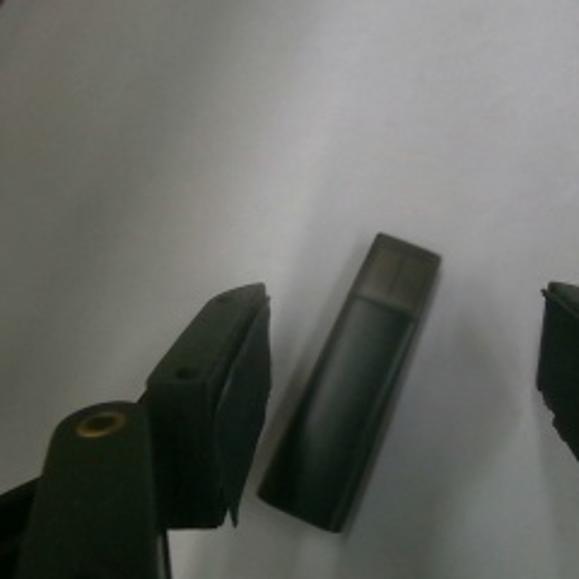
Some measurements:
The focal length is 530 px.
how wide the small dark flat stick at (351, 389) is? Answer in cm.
Close to 2 cm.

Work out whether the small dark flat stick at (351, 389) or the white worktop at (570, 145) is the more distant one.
I think the white worktop.

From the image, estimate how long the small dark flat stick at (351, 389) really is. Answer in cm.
That's around 6 cm.

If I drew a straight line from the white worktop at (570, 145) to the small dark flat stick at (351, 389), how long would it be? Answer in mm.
Around 85 mm.

